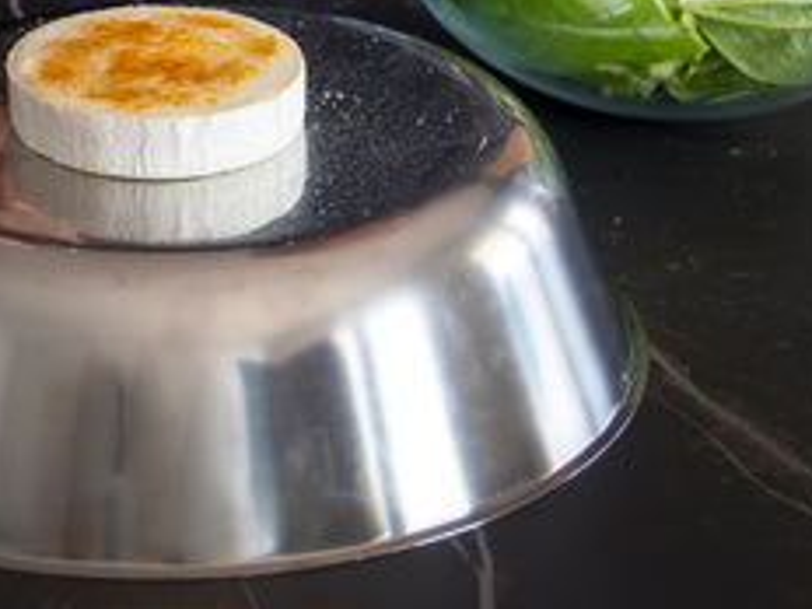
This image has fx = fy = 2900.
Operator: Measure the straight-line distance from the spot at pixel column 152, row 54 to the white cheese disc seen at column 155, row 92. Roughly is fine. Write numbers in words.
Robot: Thirty-one millimetres.
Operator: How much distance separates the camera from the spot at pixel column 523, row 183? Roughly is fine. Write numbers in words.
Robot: Eight hundred forty-eight millimetres.
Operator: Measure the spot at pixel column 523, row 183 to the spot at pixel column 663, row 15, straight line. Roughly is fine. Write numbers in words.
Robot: One hundred fourteen millimetres.
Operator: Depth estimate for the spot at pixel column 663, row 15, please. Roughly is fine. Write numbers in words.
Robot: Nine hundred thirty-five millimetres.
